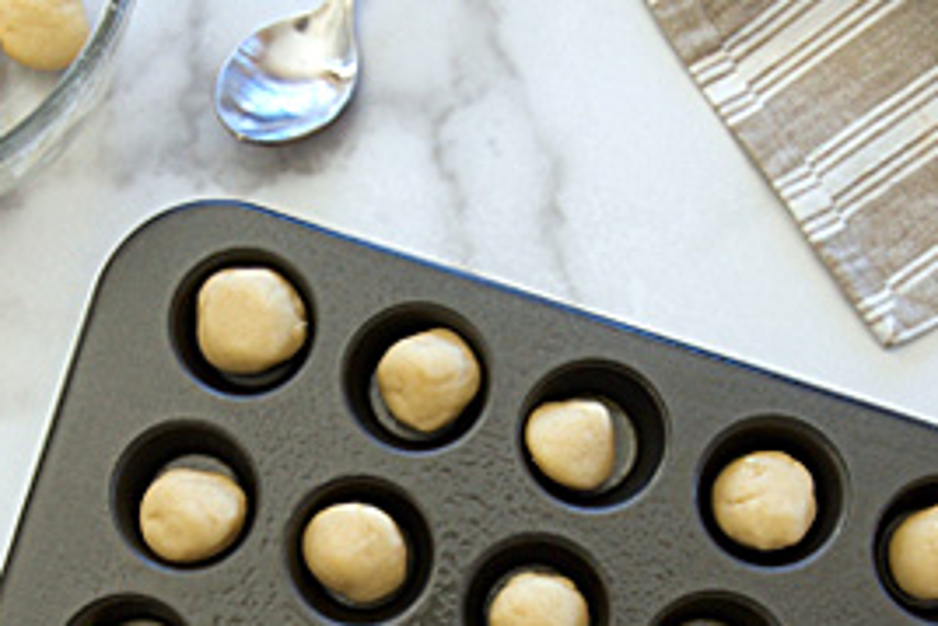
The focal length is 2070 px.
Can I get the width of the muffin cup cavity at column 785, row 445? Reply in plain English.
The breadth of the muffin cup cavity at column 785, row 445 is about 49 millimeters.
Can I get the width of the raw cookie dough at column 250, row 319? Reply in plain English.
The breadth of the raw cookie dough at column 250, row 319 is about 34 millimeters.
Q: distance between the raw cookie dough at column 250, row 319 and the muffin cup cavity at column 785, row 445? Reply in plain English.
A straight line from the raw cookie dough at column 250, row 319 to the muffin cup cavity at column 785, row 445 would be 179 millimeters long.
